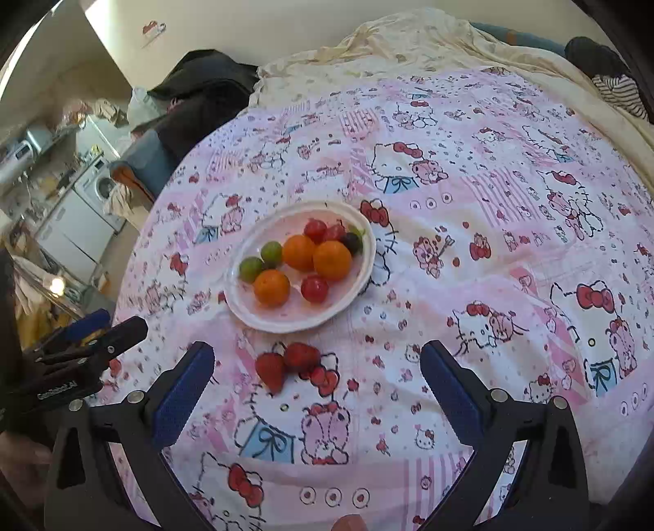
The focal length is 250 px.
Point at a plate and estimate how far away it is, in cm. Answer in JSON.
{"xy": [298, 314], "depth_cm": 28.2}
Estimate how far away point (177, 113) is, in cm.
63.5
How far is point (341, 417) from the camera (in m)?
0.20
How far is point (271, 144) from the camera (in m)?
0.54
